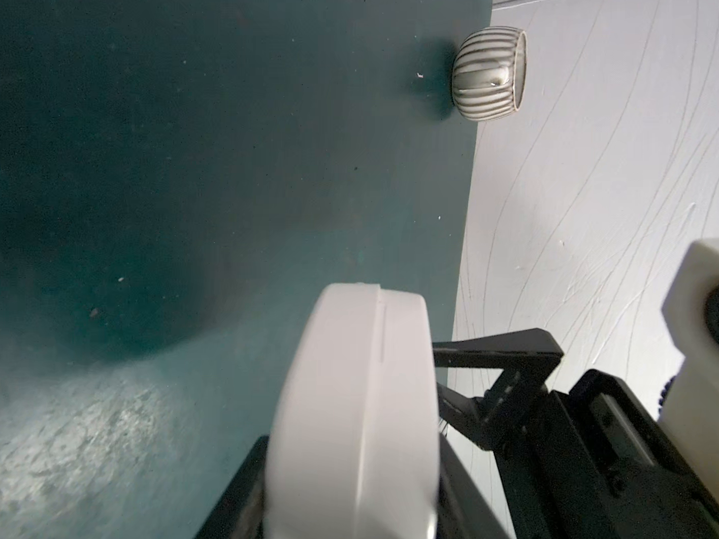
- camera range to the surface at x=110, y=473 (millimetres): 137
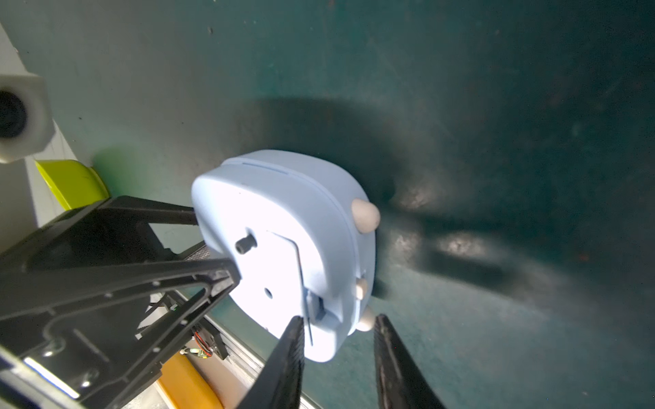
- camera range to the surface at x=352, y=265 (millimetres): 92
